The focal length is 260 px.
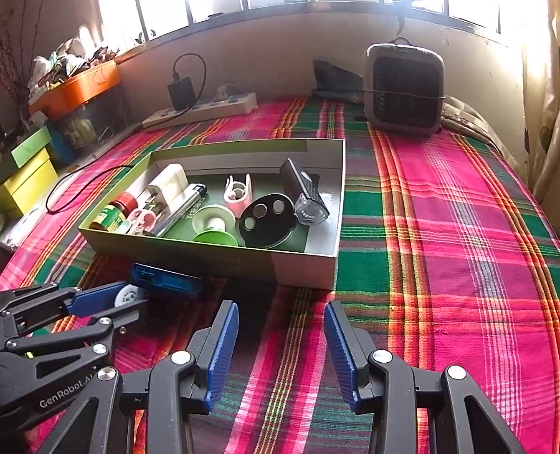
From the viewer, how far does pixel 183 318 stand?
15.9 cm

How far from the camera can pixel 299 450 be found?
0.09 meters

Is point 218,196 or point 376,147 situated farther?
point 376,147

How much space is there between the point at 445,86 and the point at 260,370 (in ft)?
1.92

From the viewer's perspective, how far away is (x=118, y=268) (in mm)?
199

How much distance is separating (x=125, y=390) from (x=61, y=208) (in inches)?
16.29

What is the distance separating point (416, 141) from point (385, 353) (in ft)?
1.07

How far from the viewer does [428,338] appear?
125mm

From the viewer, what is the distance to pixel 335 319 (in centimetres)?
9.9

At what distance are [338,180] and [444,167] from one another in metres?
0.14

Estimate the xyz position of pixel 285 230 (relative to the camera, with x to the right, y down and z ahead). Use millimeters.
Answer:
(4, 2, 184)

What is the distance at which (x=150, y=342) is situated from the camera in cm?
14.7

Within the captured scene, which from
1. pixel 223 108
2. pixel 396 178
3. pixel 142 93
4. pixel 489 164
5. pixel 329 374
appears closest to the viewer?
pixel 329 374

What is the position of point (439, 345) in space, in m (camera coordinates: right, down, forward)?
(0.096, 0.069, 0.120)

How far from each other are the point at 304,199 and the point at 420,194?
4.94 inches

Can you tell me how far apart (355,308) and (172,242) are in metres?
0.13

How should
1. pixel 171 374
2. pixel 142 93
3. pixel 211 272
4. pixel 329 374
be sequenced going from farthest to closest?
pixel 142 93 > pixel 211 272 > pixel 329 374 > pixel 171 374

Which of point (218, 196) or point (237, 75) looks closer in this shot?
point (218, 196)

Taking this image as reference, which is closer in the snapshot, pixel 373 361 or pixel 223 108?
pixel 373 361

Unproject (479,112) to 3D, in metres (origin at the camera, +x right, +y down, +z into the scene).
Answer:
(0.435, -0.260, 0.395)

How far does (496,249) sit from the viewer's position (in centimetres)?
16.2

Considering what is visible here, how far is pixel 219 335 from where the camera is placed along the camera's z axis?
0.291 feet

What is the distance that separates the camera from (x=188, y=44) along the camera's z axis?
460mm
